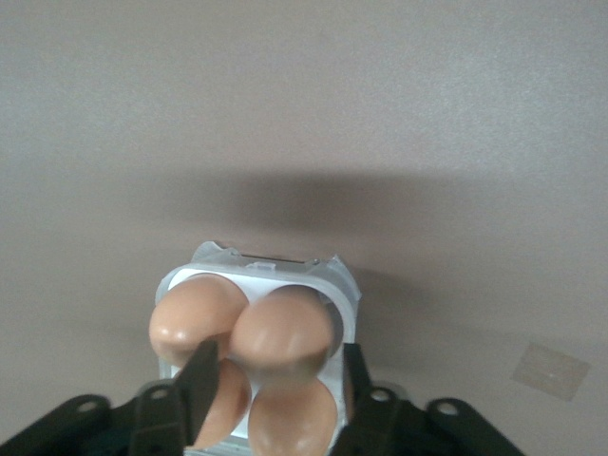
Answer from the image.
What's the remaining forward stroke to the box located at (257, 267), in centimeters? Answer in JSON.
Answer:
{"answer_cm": 2.5}
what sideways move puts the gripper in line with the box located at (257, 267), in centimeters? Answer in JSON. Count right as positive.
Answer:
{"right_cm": -1.3}
